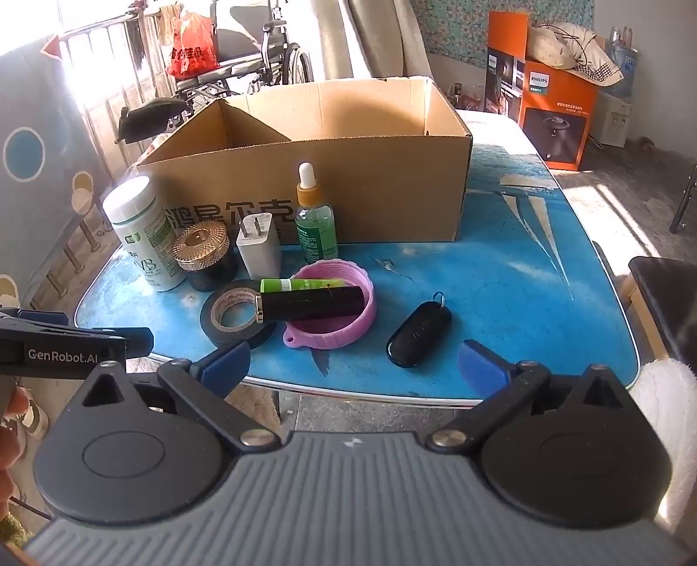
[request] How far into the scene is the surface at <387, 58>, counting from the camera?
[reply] Maybe 124.9 centimetres.
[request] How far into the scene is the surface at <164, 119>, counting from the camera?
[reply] Maybe 105.2 centimetres.
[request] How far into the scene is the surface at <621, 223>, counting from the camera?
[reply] Maybe 117.9 centimetres.
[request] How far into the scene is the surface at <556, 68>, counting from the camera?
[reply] Maybe 102.5 centimetres.
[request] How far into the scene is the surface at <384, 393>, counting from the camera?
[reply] Maybe 23.7 centimetres.
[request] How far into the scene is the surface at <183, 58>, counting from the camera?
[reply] Maybe 114.4 centimetres.
